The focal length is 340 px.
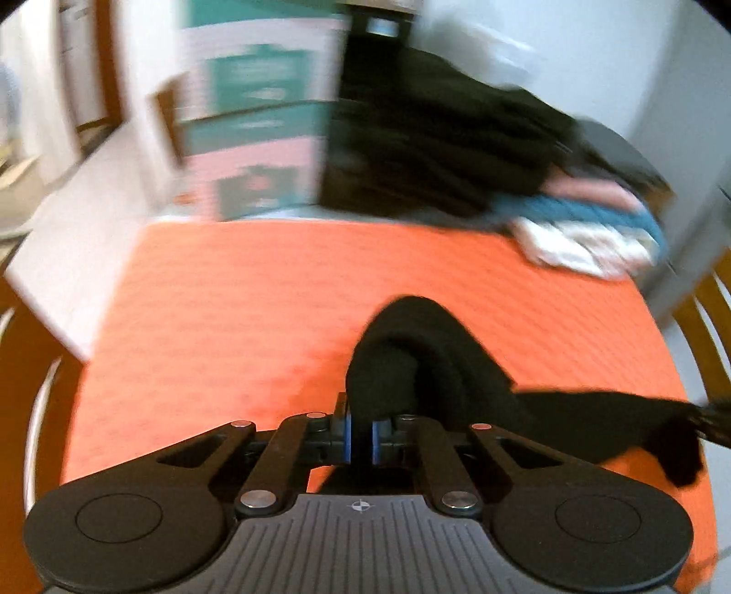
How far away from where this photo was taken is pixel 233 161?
0.370m

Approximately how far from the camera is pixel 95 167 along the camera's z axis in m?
1.789

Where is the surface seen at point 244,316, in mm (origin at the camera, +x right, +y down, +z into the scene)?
(-124, 3, 342)

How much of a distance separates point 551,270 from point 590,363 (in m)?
0.166

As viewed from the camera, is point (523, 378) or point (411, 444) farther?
point (523, 378)

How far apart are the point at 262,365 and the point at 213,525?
274 mm

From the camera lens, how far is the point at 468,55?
582mm

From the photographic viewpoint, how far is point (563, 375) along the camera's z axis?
0.356 meters

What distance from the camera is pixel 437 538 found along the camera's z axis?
0.048 meters

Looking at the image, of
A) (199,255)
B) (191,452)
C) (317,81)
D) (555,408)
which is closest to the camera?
(191,452)

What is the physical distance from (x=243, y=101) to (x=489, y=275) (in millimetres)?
382

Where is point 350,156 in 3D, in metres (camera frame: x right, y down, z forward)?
(-0.015, -0.197, 0.394)

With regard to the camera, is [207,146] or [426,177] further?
[426,177]

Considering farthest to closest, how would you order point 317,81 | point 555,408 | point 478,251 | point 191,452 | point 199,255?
1. point 478,251
2. point 199,255
3. point 317,81
4. point 555,408
5. point 191,452

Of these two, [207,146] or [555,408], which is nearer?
[555,408]

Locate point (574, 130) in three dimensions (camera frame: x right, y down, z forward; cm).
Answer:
(29.5, -25.4, 35.2)

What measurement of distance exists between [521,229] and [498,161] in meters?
0.122

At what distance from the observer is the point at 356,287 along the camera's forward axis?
390mm

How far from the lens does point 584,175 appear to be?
395mm

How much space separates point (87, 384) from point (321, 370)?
0.833 ft

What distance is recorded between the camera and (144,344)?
0.300m

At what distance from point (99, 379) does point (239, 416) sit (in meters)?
0.162

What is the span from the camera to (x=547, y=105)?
1.129ft
